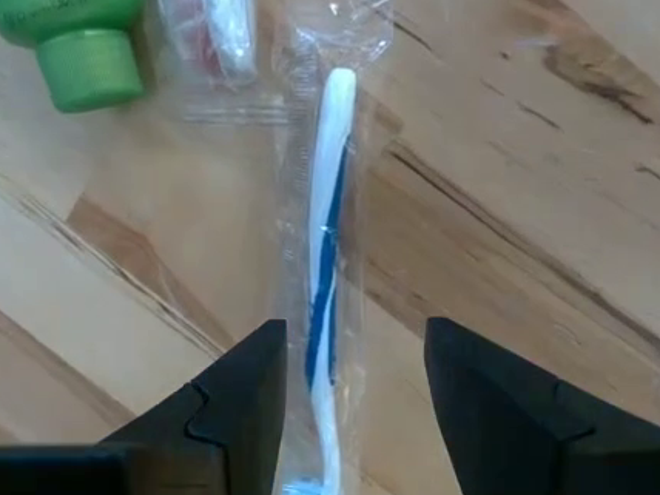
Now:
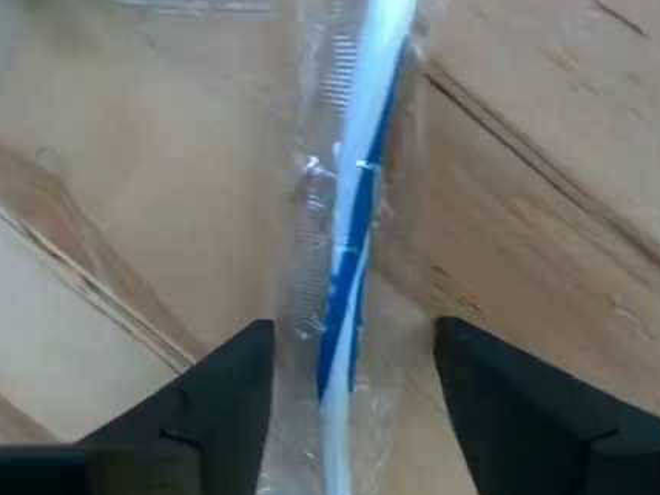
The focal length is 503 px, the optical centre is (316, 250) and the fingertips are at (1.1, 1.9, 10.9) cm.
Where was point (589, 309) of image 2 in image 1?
[534, 324]
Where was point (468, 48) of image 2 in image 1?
[430, 140]
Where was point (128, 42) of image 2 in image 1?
[192, 145]
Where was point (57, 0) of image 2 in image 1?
[145, 119]
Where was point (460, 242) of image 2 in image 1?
[433, 277]
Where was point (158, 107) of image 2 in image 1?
[210, 186]
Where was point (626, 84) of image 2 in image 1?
[549, 162]
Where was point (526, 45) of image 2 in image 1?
[473, 137]
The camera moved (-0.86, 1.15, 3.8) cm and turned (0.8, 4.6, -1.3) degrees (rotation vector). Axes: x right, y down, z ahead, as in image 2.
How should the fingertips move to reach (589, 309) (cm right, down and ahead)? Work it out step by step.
In image 1: (534, 324)
Lens distortion: small
With the camera's turn undone = (534, 324) rotated by (-0.8, -4.6, 1.3) degrees = (486, 333)
Parallax in x = 486 - 589 = -103 px
Pixels from centre = 486 - 316 = 170 px
Depth = (focal length * move right - pixels from centre * move ahead) / parallax = (503 * (-0.86) - 170 * 3.8) / (-103) = (-432.58 - 646) / (-103) = -1078.58 / (-103) = 10.5 cm
Right of the camera = (x - centre x) * depth / focal length = (589 - 316) * 10.5 / 503 = 5.7 cm
Down from the camera = (y - centre y) * depth / focal length = (309 - 250) * 10.5 / 503 = 1.2 cm
Offset = (right, down, depth) - fingertips = (5.7, 1.2, 10.5) - (1.1, 1.9, 10.9) = (4.6, -0.7, -0.4) cm
Between the fingers? maybe
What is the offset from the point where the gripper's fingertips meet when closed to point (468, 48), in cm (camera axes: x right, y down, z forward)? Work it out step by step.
In image 1: (430, 140)
Lens distortion: small
With the camera's turn undone = (430, 140) rotated by (-0.8, -4.6, 1.3) degrees = (390, 151)
Parallax in y = 151 - 48 = 103 px
Pixels from centre = 151 - 250 = -99 px
Depth = (focal length * move down - pixels from centre * move ahead) / parallax = (503 * 1.15 - (-99) * 3.8) / 103 = (578.45 - (-376.2)) / 103 = 954.65 / 103 = 9.3 cm
Right of the camera = (x - centre x) * depth / focal length = (468 - 316) * 9.3 / 503 = 2.8 cm
Down from the camera = (y - centre y) * depth / focal length = (48 - 250) * 9.3 / 503 = -3.7 cm
Offset = (right, down, depth) - fingertips = (2.8, -3.7, 9.3) - (1.1, 1.9, 10.9) = (1.7, -5.6, -1.6) cm
Between the fingers? no
